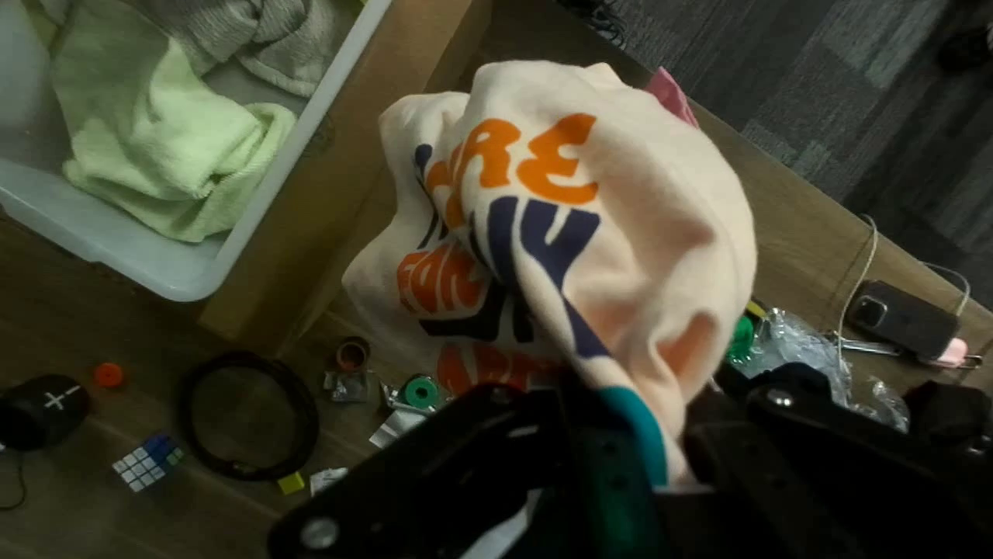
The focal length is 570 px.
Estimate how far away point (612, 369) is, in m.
0.112
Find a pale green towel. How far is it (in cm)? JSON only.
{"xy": [171, 147], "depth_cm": 48.5}
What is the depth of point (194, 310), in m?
0.583
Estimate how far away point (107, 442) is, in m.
0.883
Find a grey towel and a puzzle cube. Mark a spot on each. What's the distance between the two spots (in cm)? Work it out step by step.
Grey towel: at (295, 46), depth: about 51.1 cm
Puzzle cube: at (148, 463), depth: about 84.8 cm
Offset across the image: about 58.8 cm
Depth offset = 84.8 - 51.1 = 33.7 cm
Distance = sqrt(offset across the image^2 + depth offset^2) = sqrt(58.8^2 + 33.7^2) = 67.8 cm
